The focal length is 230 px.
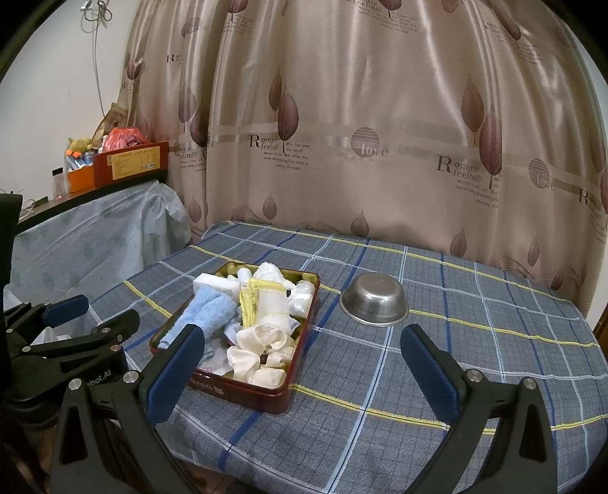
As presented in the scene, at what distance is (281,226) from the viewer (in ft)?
2.394

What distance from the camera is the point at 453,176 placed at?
18.37 inches

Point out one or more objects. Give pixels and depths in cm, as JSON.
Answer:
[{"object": "dark red tin tray", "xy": [243, 393], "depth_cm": 20.1}, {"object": "yellow-edged cloth", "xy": [266, 300], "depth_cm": 28.7}, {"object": "curtain", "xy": [341, 133], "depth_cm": 51.4}, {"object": "steel bowl", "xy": [374, 300], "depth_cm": 35.5}, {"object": "tablecloth", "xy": [475, 341], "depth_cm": 29.3}, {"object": "rolled light blue towel", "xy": [207, 310], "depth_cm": 26.7}]

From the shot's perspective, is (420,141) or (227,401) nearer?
(227,401)

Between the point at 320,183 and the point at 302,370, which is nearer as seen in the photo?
the point at 302,370

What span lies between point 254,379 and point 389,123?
22.78 inches

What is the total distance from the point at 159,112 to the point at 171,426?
3.708 feet

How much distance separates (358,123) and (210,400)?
613 millimetres

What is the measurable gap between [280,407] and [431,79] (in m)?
0.686

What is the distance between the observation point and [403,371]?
10.23 inches

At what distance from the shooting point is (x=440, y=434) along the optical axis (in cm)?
16.7

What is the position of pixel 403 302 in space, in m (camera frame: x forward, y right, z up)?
(0.368, 0.171, -0.076)

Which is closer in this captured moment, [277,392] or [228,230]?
[277,392]

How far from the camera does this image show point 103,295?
1.180 feet

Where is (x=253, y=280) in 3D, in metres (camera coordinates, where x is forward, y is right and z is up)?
(0.290, -0.062, -0.028)

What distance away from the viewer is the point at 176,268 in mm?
482

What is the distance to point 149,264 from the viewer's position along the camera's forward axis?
0.832 m

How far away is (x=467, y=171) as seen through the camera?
43.4 centimetres
